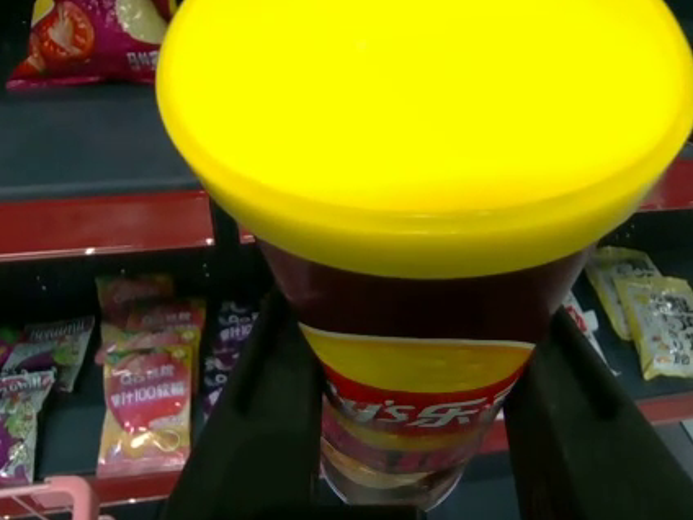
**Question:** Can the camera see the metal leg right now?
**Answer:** No

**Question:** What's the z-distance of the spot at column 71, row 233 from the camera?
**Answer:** Roughly 37.5 centimeters

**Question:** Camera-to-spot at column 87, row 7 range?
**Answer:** Roughly 45.6 centimeters

